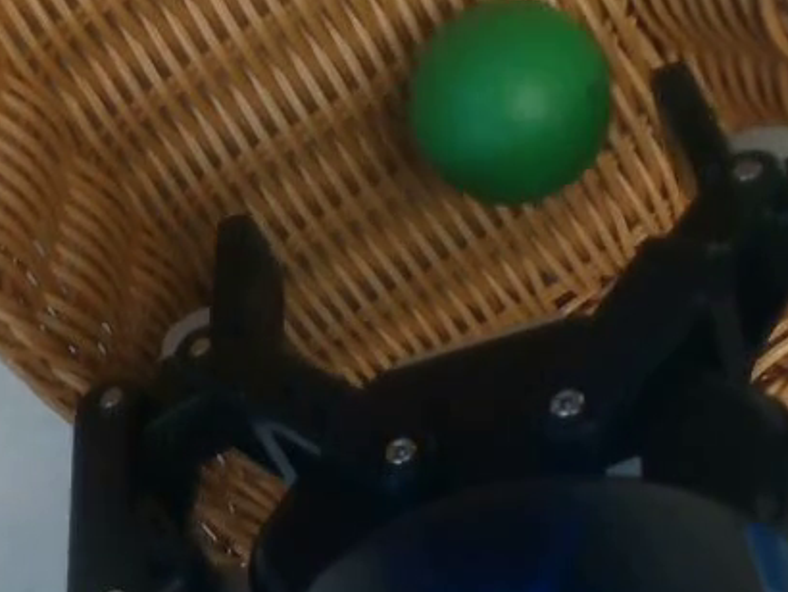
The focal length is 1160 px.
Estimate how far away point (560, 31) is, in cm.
25.2
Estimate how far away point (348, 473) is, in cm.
14.4
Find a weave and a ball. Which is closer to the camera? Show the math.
Weave: at (81, 77), depth ≈ 27.4 cm
Ball: at (512, 102), depth ≈ 24.9 cm
Compare the depths: 24.9 < 27.4
Closer: ball
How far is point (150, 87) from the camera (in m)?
0.277
